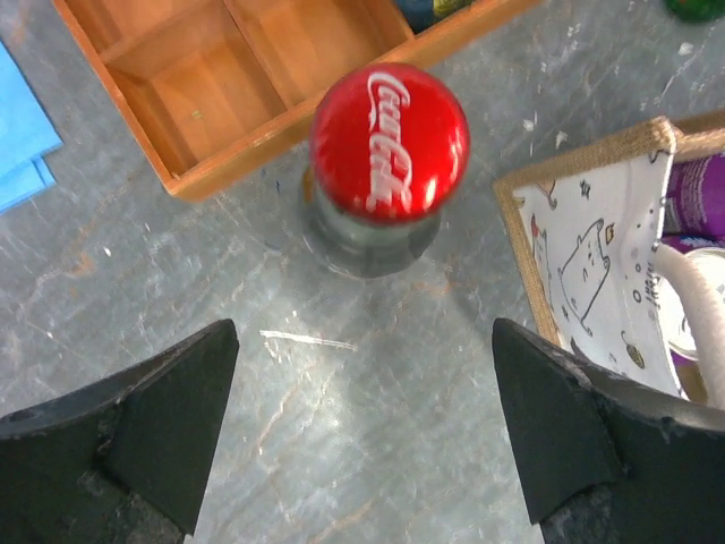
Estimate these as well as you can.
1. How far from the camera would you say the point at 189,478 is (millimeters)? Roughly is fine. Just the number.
110
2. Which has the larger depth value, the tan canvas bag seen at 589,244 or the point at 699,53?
point at 699,53
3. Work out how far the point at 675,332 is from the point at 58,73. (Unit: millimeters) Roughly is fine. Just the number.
407
